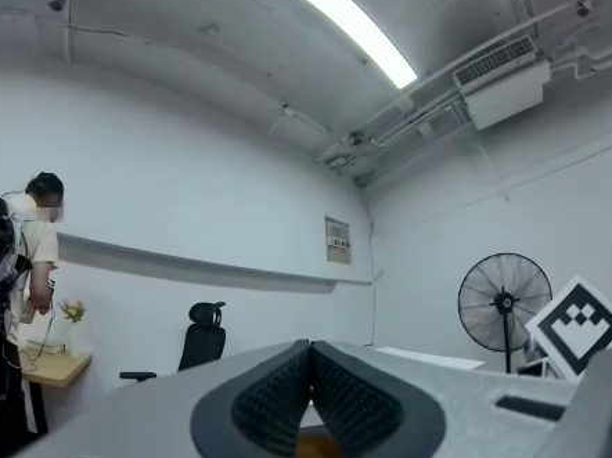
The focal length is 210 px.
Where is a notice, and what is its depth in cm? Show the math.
Location: (339, 240)
Edge pixels: (338, 220), (338, 263)
Size in the image = 263 − 220 = 43 px
Actual size ≈ 55.3 cm
Distance = focal length × actual size / size in the image = 210 × 55.3 / 43 = 270.1 cm
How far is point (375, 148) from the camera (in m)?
2.561
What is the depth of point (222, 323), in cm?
155.7
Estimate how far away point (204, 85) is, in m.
1.565
